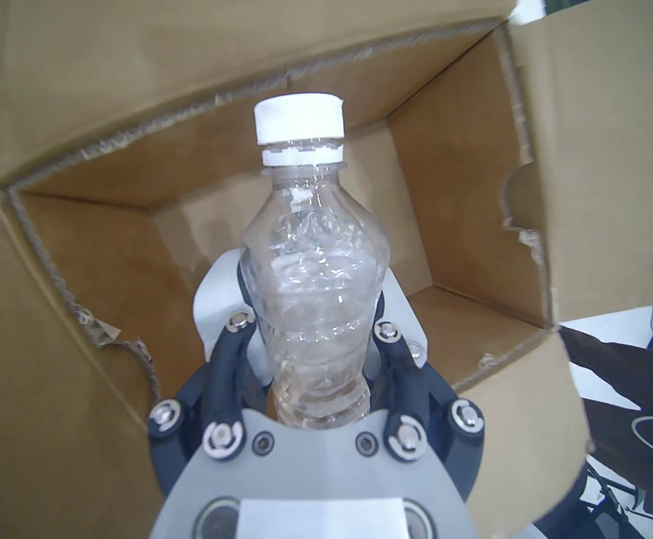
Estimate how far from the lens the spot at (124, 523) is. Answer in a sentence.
The distance between the lens and the spot at (124, 523) is 9.7 cm.
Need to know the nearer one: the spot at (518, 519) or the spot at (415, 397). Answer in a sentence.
The nearer to the camera, of the spot at (518, 519) and the spot at (415, 397), is the spot at (415, 397).
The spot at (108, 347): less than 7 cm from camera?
No
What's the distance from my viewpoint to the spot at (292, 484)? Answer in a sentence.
The range from the camera to the spot at (292, 484) is 5.0 cm.
